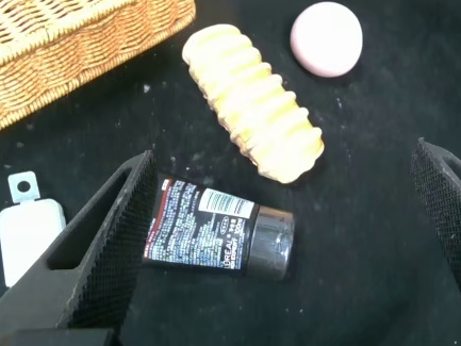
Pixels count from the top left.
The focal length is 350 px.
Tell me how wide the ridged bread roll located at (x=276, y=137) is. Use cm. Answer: My estimate is 6.1cm.
